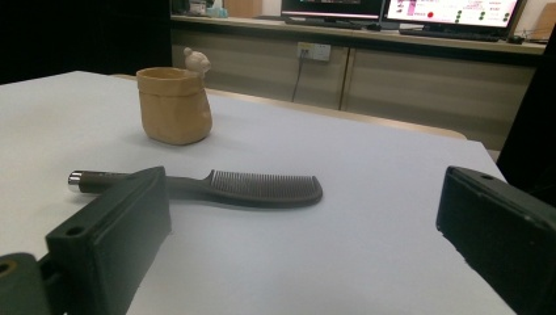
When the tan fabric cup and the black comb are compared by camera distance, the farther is the tan fabric cup.
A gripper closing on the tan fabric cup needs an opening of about 8 cm.
